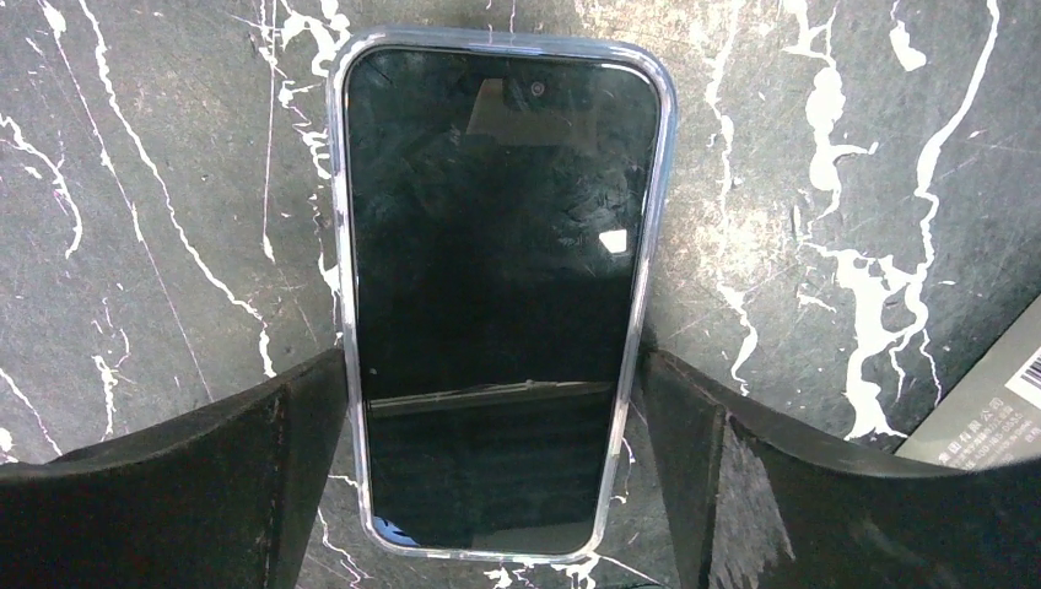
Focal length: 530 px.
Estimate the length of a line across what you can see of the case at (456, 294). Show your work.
True size ≈ 7.6 cm
Edge pixels: (341, 287), (645, 306)
Size in the image = √((645 - 341)² + (306 - 287)²) = 305 px
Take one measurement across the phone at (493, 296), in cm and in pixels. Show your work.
True size ≈ 7.6 cm
Edge pixels: (343, 287), (643, 305)
Size in the image = √((643 - 343)² + (305 - 287)²) = 301 px
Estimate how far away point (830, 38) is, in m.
0.119
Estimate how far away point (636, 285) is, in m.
0.132
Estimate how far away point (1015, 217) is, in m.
0.135
